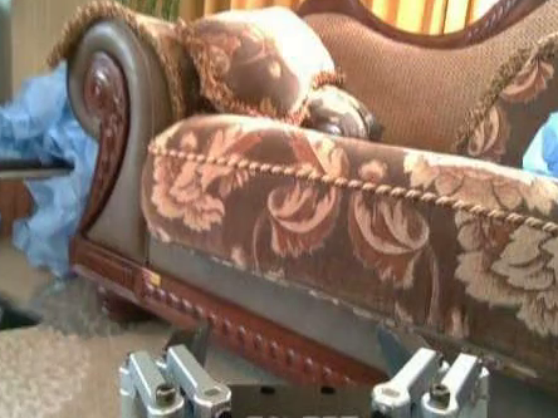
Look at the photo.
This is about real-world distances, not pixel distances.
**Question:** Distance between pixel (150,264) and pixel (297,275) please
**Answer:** Approximately 44.0 centimeters

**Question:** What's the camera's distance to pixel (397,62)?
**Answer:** Approximately 151.9 centimeters

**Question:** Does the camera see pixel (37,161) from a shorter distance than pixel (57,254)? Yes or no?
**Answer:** No

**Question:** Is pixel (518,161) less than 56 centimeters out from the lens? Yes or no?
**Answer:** No

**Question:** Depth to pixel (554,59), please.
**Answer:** Approximately 111.9 centimeters

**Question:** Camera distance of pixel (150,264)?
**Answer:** Approximately 101.1 centimeters

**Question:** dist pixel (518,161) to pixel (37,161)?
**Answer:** Approximately 156.0 centimeters

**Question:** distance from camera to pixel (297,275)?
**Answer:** Approximately 75.1 centimeters

